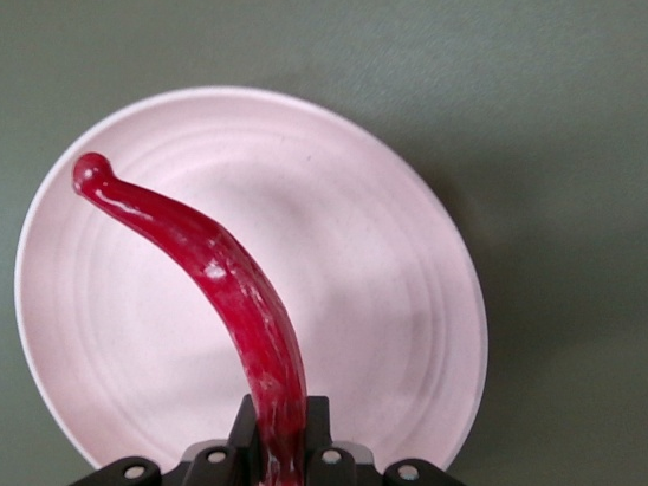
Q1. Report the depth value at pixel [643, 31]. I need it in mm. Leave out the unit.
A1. 155

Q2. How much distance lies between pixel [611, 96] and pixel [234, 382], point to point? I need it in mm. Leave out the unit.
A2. 187

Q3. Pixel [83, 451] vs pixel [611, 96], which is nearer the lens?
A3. pixel [611, 96]

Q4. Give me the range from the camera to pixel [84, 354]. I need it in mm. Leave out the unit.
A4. 207

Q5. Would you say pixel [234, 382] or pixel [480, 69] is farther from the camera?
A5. pixel [234, 382]

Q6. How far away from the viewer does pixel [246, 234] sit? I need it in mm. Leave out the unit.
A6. 188

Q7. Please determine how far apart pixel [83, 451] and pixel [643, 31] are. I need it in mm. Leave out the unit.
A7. 278

